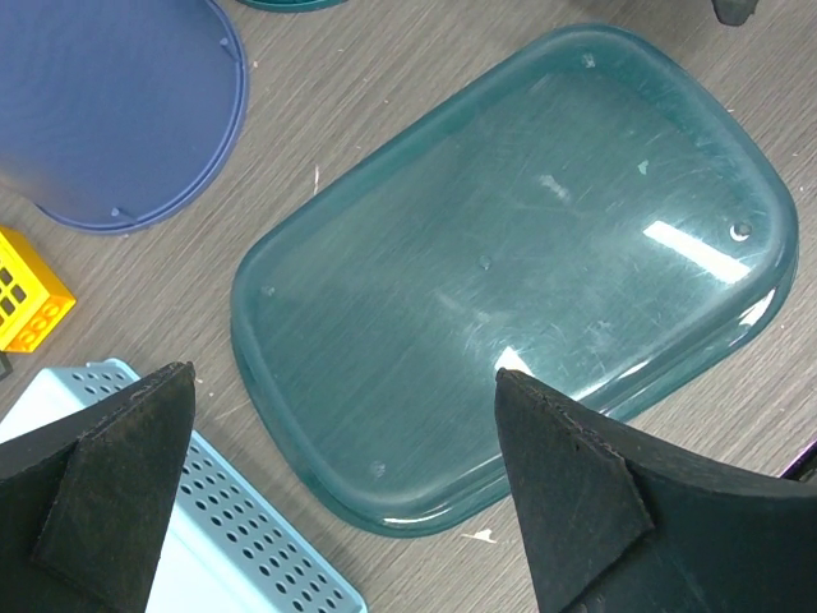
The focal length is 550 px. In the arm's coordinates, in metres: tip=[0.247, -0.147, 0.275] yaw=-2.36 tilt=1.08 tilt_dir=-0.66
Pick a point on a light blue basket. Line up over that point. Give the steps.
Light blue basket: at (241, 565)
Going straight down, the gripper lands at: (435, 402)
Offset right in the image ~ -0.114 m
Offset up in the image ~ -0.099 m
Image right, in the arm's axes = (cos(yaw), sin(yaw)) = (cos(-2.36), sin(-2.36)) = (-0.710, -0.704)
Image up, in the arm's axes = (-sin(yaw), cos(yaw)) = (0.704, -0.710)
Move = offset right * image right + offset up * image up = -0.114 * (-0.710, -0.704) + (-0.099) * (0.704, -0.710) = (0.011, 0.151) m
Target = tip + move = (0.247, -0.147) + (0.011, 0.151) = (0.258, 0.004) m
Distance to move = sqrt(0.011**2 + 0.151**2) = 0.151 m
Lined up to begin with (within 0.02 m)? 0.151 >= 0.02, so no
